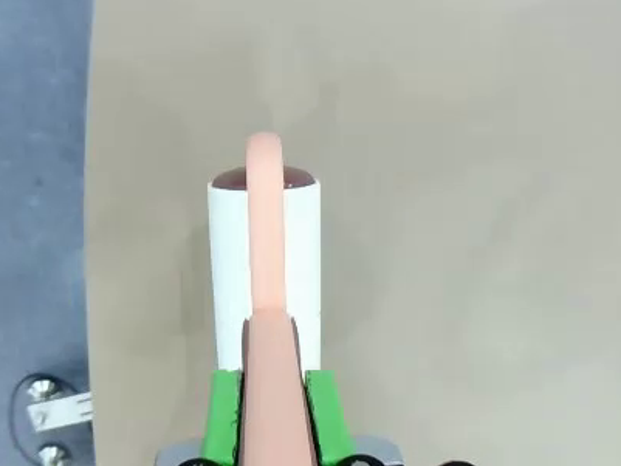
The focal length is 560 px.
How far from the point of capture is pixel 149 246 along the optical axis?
26.9 centimetres

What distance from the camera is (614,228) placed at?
1.252 ft

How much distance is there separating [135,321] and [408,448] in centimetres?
19.8

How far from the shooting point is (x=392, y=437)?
0.343 metres

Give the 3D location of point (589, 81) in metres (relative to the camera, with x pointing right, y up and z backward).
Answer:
(0.194, 0.106, -0.348)

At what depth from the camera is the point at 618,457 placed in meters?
0.451

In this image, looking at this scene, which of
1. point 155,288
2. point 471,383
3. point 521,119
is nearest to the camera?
point 155,288

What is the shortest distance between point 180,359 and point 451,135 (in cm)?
19.7

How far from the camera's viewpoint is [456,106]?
314mm

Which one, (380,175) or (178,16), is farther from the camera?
(380,175)

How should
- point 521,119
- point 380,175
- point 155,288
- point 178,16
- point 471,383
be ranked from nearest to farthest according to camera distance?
1. point 178,16
2. point 155,288
3. point 380,175
4. point 521,119
5. point 471,383

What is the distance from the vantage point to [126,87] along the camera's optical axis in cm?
25.1

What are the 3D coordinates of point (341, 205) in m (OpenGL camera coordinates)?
(0.017, 0.015, -0.300)

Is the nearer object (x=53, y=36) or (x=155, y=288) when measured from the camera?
(x=155, y=288)

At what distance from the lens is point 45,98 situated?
962mm

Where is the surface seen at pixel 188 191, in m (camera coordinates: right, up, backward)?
(-0.060, 0.021, -0.271)

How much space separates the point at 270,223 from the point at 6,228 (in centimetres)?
99.8

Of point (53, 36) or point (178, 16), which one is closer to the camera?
point (178, 16)

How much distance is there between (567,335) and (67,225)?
927mm

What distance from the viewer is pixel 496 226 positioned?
1.114ft

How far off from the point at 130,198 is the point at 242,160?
5.8 cm

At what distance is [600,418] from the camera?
0.424 metres

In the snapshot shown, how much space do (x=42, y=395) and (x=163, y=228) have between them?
987 mm
